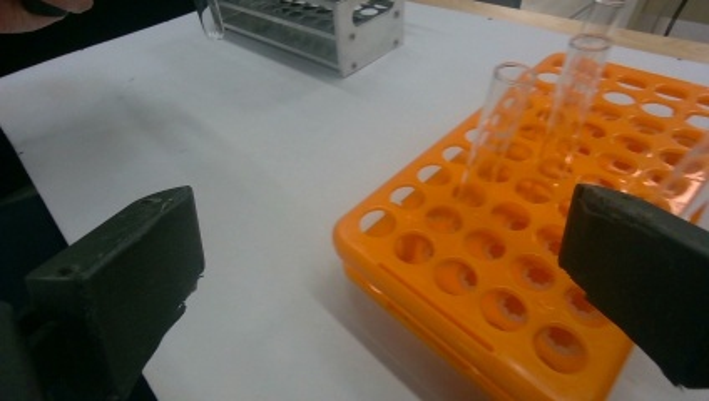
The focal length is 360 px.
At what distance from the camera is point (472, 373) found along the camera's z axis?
14.9cm

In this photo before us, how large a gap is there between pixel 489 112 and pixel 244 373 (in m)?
0.17

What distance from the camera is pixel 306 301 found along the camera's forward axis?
8.10 inches

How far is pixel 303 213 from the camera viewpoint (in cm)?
25.3

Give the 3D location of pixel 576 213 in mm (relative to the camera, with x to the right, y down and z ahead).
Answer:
(47, 3, 77)

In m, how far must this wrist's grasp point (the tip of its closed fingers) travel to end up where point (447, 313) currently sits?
0.06

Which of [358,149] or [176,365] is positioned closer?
[176,365]

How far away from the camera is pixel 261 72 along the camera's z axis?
40.5 centimetres

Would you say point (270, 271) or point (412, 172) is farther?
point (270, 271)

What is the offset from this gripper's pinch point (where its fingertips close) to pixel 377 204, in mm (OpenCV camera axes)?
(3, -4, 73)

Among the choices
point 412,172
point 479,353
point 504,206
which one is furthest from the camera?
point 412,172

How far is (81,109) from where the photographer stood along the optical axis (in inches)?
15.07

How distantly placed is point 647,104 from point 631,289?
221 mm

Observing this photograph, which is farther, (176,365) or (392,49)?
(392,49)

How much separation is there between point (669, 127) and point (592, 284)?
0.632 ft

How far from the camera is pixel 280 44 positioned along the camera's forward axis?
0.43 metres

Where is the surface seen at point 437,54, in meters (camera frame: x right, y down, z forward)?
(0.092, -0.162, 0.401)

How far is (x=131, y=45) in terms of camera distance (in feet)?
1.61

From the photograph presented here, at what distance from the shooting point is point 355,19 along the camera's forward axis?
360 mm

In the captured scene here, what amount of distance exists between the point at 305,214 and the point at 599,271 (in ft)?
0.65

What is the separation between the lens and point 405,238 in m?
0.17

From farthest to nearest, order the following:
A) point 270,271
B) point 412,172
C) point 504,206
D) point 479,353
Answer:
point 270,271 → point 412,172 → point 504,206 → point 479,353

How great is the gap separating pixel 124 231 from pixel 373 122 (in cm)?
27.1

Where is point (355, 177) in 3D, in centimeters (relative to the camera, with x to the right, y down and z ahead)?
(0.1, -1.7, 27.3)

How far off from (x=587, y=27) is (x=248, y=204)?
0.757 ft

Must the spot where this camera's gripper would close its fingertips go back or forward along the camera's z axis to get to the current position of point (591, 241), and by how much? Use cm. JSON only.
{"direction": "back", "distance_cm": 3.8}

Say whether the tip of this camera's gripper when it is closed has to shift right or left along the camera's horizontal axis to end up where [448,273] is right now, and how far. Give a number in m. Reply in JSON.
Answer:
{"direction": "right", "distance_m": 0.032}
